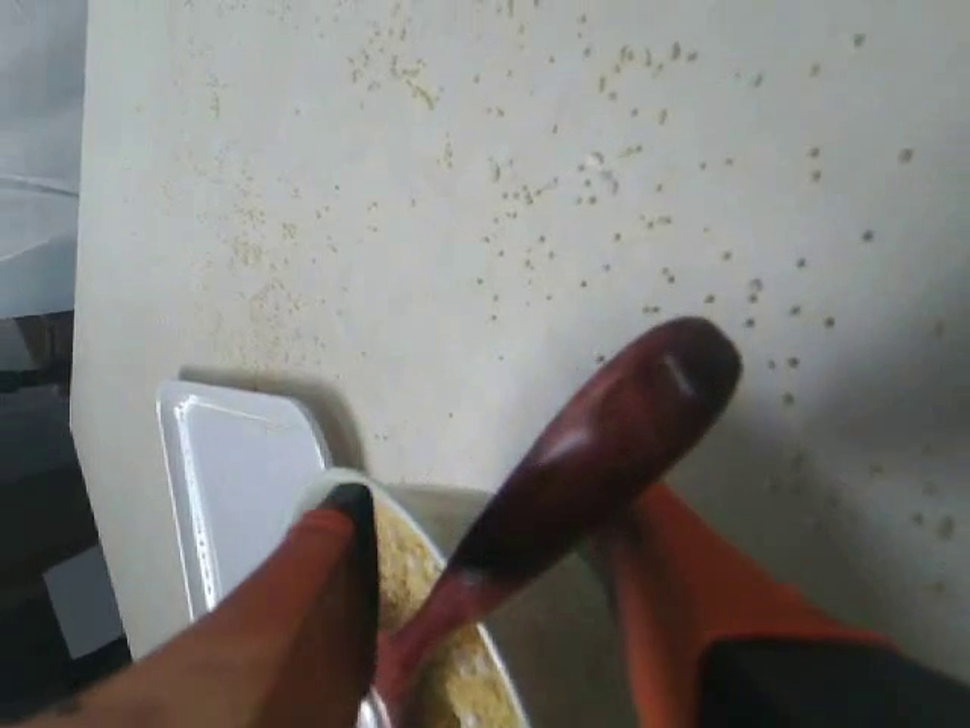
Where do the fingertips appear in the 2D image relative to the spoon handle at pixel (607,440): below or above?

Below

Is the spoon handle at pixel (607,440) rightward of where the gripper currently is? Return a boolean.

True

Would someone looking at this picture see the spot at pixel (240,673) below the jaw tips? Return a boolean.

True

